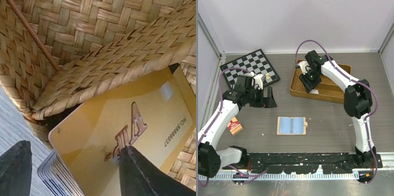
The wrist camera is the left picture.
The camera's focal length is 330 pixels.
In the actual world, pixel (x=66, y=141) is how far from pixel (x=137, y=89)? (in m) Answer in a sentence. Going straight from pixel (x=66, y=141) to pixel (x=137, y=89) covers 0.047 metres.
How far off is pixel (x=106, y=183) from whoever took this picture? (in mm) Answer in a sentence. Measured from the camera, pixel (x=106, y=183) is 148 millimetres away.
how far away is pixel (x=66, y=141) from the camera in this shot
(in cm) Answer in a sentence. The distance from the camera to pixel (x=66, y=141) is 13.6 centimetres.
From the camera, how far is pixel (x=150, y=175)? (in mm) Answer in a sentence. Pixel (x=150, y=175) is at a depth of 100 millimetres.
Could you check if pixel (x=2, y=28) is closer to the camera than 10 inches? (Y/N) Y
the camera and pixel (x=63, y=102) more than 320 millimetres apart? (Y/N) N
